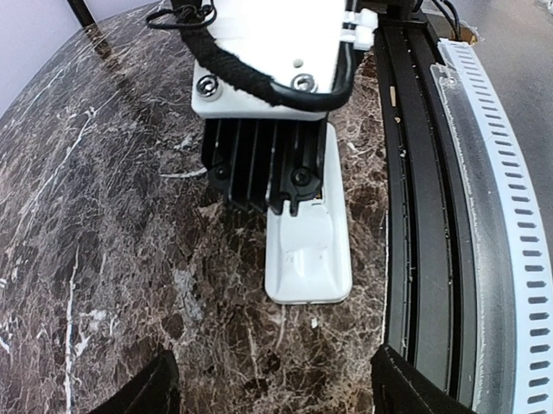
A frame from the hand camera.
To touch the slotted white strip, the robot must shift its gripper 17.7 cm to the right, 1.2 cm up and 7.6 cm forward.
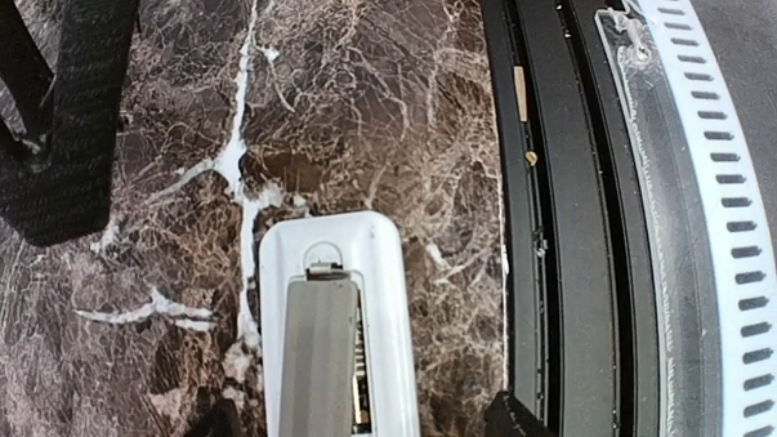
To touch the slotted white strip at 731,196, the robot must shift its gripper 15.9 cm to the right, 2.5 cm up and 6.6 cm forward.
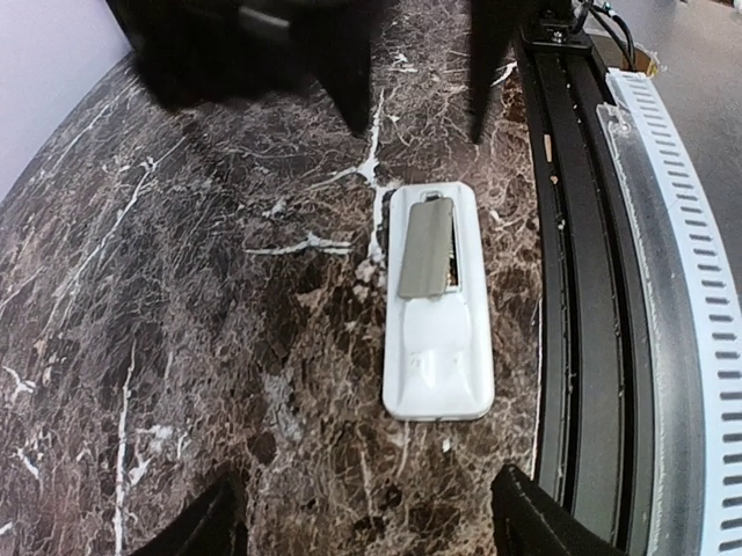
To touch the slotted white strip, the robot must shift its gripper 21.2 cm to the right, 6.8 cm up and 15.6 cm forward.
